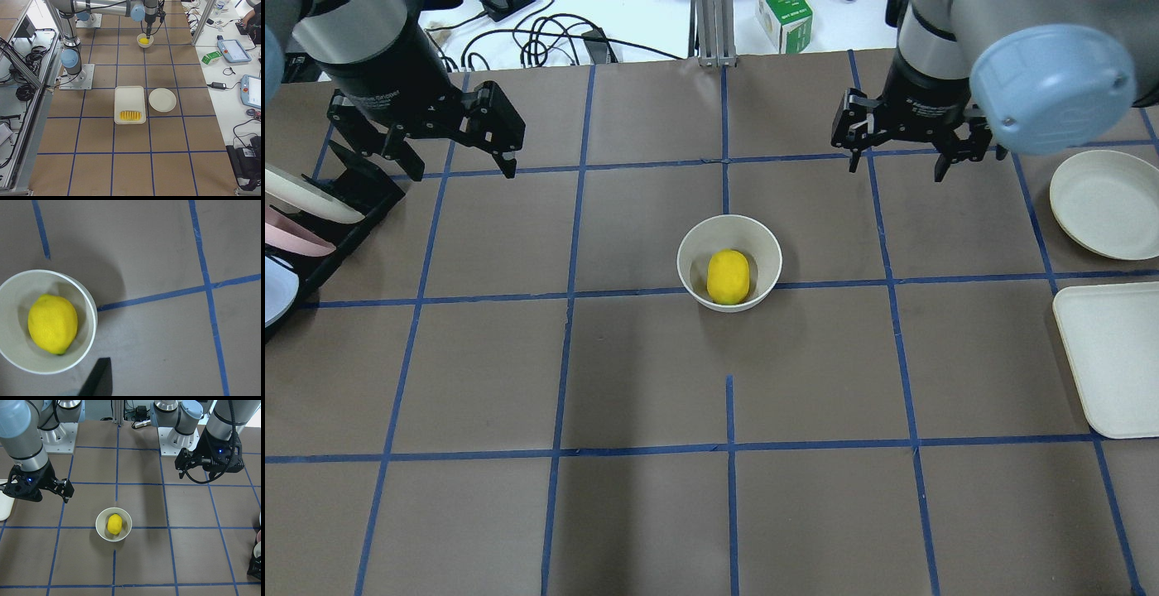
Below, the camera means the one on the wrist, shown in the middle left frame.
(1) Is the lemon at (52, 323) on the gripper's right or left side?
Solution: left
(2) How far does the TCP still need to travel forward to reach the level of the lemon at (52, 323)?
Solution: 7.6 inches
